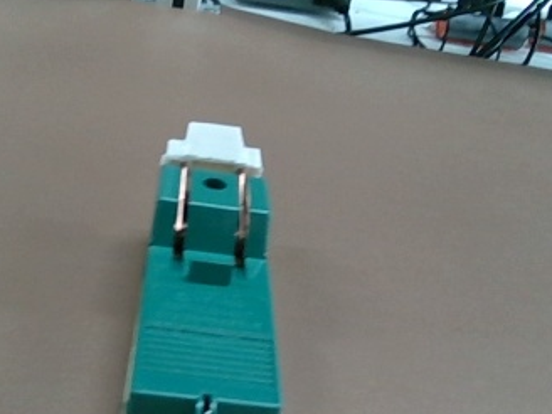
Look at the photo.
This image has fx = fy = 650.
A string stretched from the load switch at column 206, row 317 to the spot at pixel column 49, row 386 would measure 55 mm.
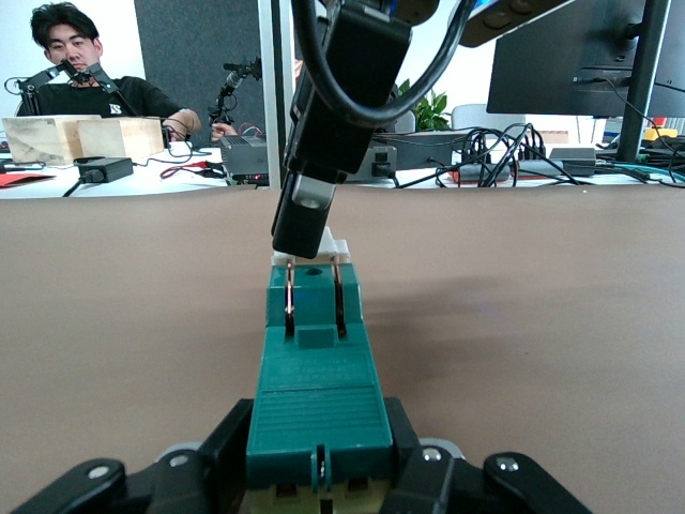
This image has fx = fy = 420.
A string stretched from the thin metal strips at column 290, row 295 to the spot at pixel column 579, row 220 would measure 393 mm.
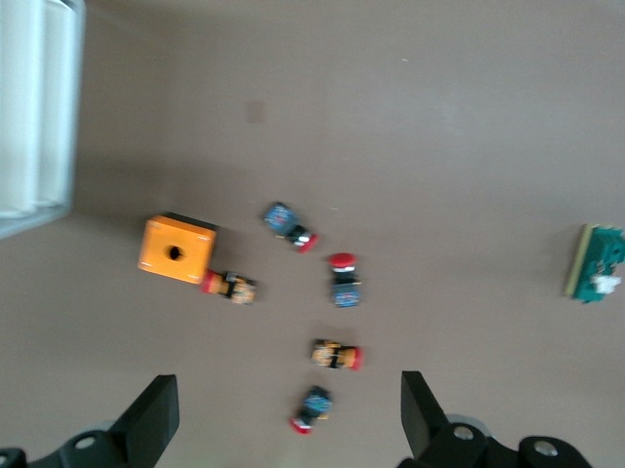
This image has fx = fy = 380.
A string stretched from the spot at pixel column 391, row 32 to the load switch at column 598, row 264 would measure 457 mm.
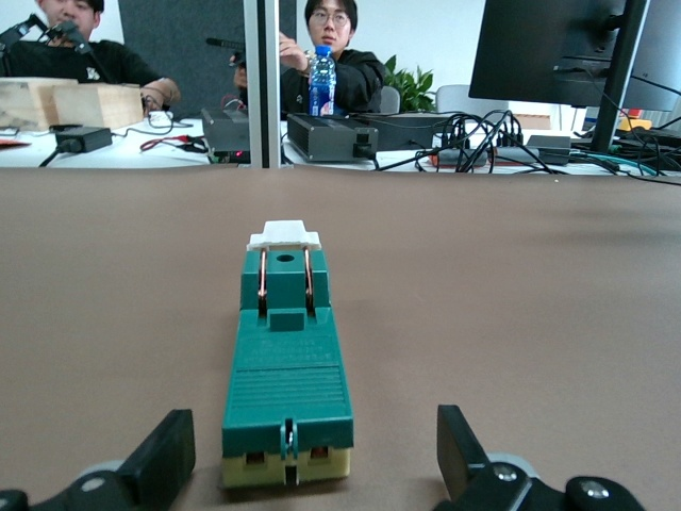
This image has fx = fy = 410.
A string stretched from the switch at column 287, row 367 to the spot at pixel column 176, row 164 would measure 536 mm.
